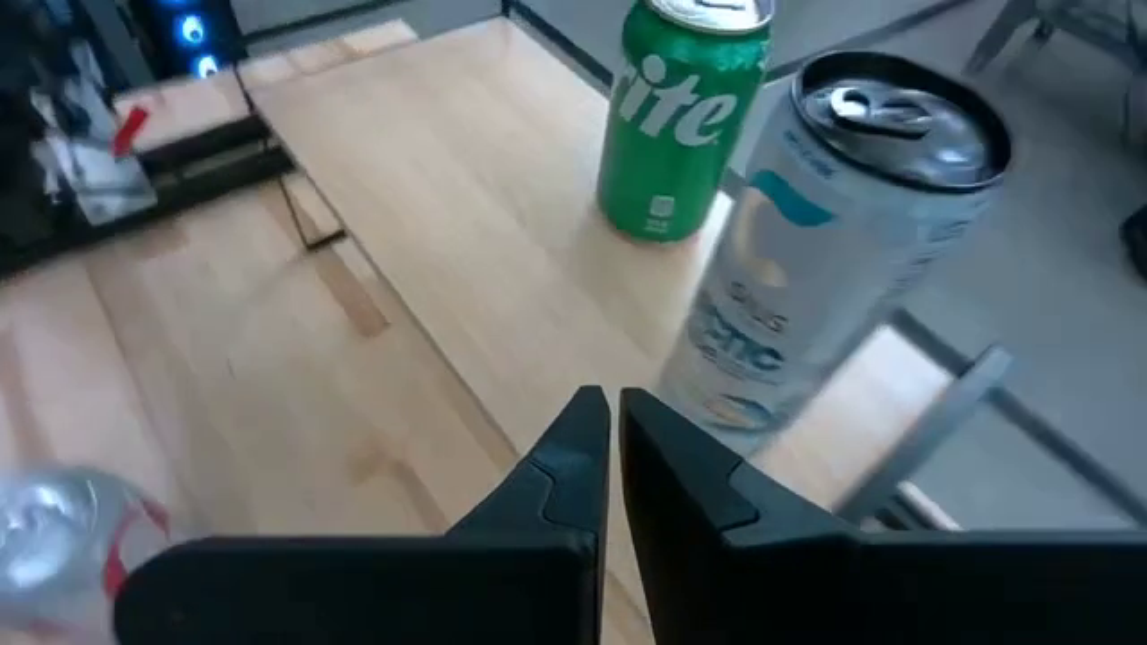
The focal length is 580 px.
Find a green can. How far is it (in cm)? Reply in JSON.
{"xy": [694, 42], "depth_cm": 22.7}
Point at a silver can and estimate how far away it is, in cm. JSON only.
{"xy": [882, 154], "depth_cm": 13.0}
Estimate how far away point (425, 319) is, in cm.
28.0
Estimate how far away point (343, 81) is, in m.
0.380
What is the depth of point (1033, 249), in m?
1.756
